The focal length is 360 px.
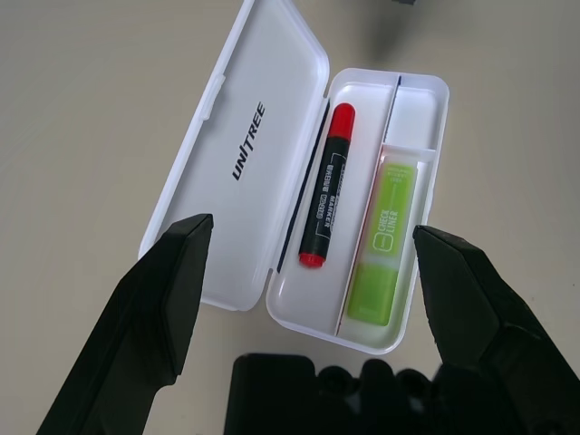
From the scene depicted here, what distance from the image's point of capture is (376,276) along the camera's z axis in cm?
22.3

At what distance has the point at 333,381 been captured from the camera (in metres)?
0.066

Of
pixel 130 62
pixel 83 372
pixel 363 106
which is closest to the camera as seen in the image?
pixel 83 372

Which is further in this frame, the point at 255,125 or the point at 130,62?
the point at 130,62

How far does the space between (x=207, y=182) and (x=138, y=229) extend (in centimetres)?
11.2

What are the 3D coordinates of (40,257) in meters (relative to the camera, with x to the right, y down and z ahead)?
(-0.204, 0.030, 0.291)

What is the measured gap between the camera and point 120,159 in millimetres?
310

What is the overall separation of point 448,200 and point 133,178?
245mm

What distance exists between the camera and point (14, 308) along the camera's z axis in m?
0.279

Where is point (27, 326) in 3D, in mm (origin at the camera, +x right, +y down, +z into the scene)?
(-200, 80, 272)

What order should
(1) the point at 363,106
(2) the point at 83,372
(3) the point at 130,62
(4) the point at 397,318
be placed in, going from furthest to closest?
1. (3) the point at 130,62
2. (1) the point at 363,106
3. (4) the point at 397,318
4. (2) the point at 83,372

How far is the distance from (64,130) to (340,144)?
26.4 centimetres

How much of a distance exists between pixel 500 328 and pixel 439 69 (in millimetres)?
256

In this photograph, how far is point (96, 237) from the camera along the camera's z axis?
28.6 cm

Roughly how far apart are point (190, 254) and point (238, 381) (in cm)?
4.5

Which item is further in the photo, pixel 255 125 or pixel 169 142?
pixel 169 142

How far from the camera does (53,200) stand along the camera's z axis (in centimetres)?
31.0

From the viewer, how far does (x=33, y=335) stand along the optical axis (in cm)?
26.8

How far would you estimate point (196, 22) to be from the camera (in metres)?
0.353

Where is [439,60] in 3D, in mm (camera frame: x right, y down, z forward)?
(118, -126, 279)

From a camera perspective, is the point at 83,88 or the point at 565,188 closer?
the point at 565,188

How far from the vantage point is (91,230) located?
0.290m

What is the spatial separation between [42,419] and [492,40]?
1.401 feet
